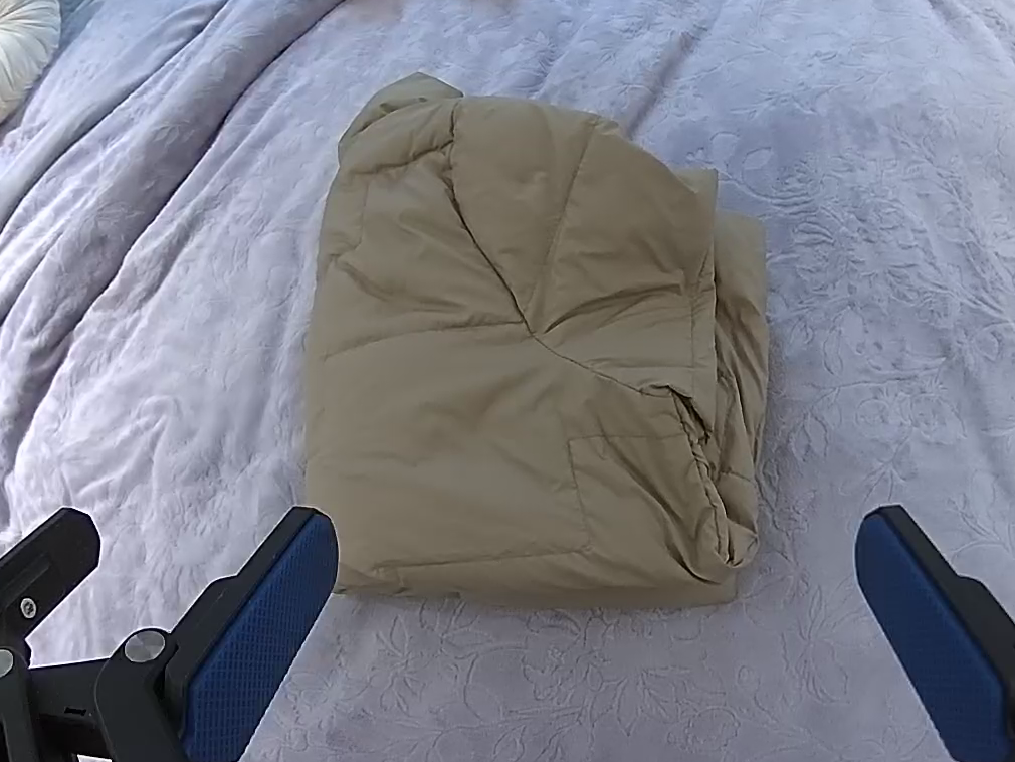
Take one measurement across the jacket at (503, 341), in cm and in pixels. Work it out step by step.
Actual span ≈ 29.0 cm
Opposite edges: (309, 330), (766, 357)
Span in the image = √((766 − 309)² + (357 − 330)²) = 458 px
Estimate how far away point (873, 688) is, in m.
0.306
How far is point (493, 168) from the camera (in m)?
0.342
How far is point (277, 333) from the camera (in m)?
0.493
